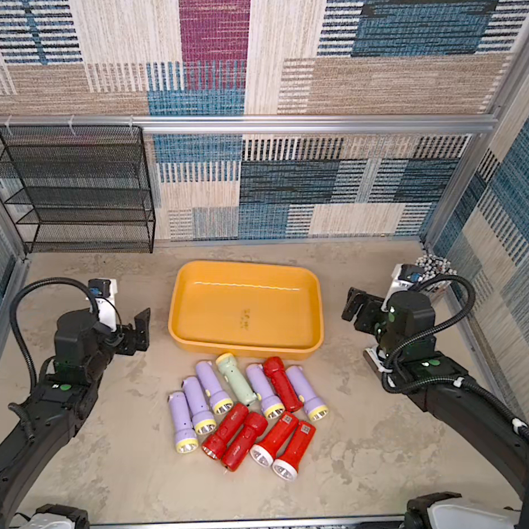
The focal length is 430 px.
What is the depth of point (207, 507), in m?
0.80
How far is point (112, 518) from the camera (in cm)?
78.8
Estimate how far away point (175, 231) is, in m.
1.23
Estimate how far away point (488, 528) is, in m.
0.53
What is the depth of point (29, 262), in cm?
121.6
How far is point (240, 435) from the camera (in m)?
0.85
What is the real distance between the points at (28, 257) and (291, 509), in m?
0.95
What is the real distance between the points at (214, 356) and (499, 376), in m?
0.66
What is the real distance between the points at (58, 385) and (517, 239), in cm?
95.8
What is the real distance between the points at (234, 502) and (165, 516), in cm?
13.0
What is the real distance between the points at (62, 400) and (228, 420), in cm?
38.4
